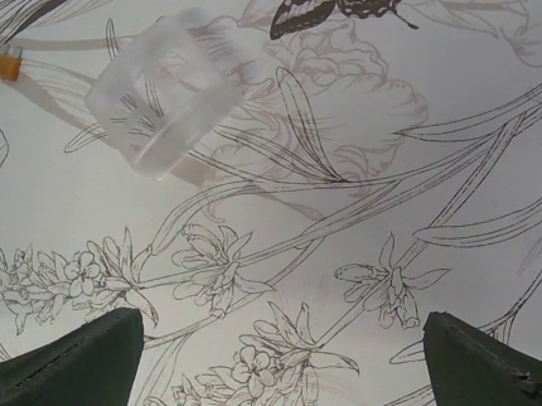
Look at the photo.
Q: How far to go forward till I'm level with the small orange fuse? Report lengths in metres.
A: 0.174 metres in the pointing direction.
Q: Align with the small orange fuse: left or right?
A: It's left for the small orange fuse.
